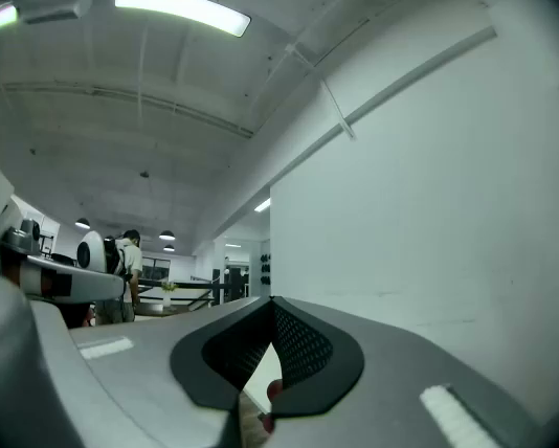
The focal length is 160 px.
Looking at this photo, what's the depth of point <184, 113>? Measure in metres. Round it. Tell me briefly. Roughly 1.9 meters.
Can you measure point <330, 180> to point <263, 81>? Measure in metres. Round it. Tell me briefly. That's roughly 1.7 meters.
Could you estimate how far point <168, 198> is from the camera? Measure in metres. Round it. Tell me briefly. Estimated at 4.4 meters.
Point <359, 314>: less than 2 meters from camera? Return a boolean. true
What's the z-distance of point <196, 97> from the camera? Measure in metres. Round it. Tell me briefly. Around 1.7 meters.
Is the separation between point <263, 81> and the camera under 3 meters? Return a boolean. true
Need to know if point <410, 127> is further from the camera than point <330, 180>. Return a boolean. false
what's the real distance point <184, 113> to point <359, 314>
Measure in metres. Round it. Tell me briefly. Close to 3.0 meters.
